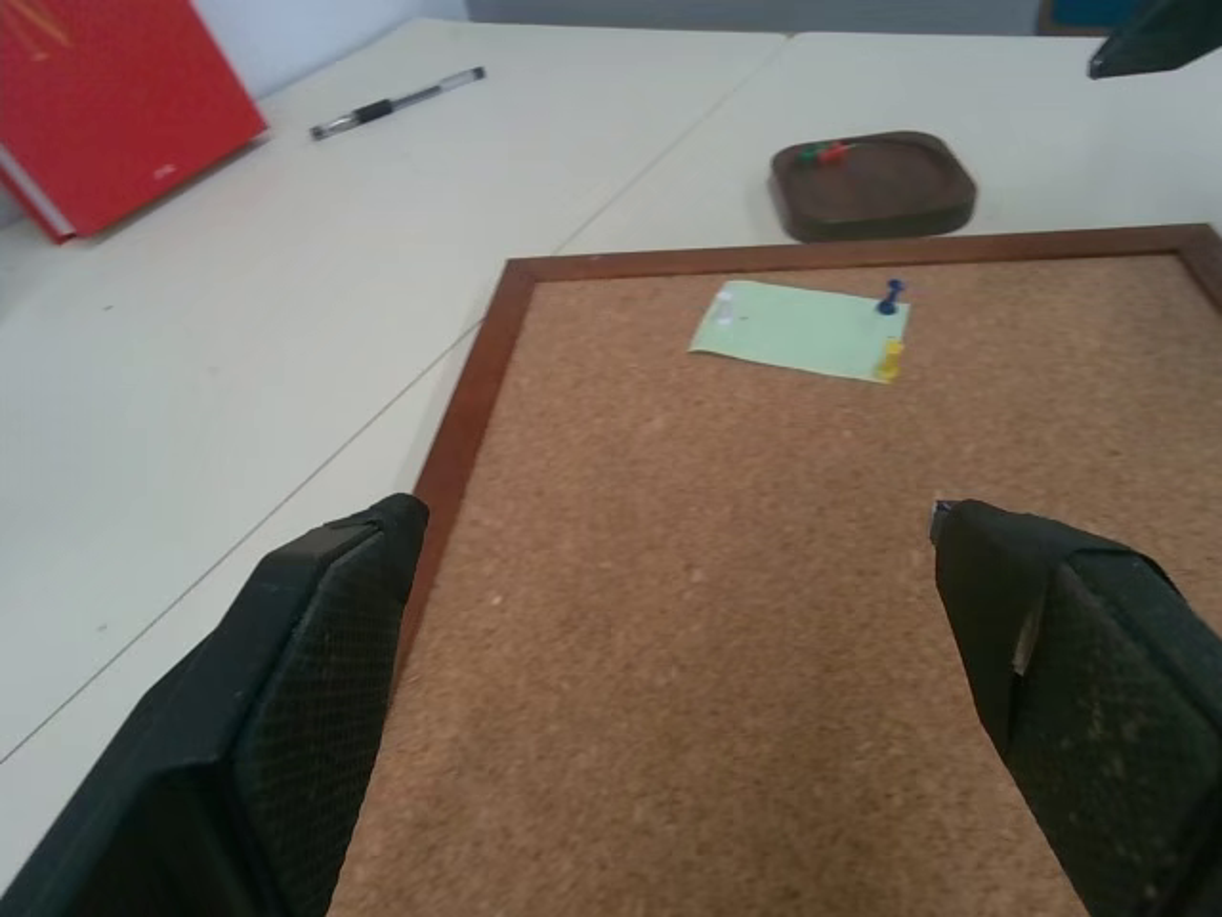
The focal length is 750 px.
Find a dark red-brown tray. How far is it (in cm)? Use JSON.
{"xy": [877, 188], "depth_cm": 35.7}
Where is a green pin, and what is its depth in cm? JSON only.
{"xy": [812, 153], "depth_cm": 38.4}
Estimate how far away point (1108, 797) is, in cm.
6.5
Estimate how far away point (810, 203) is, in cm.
35.7
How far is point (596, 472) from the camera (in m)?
0.252
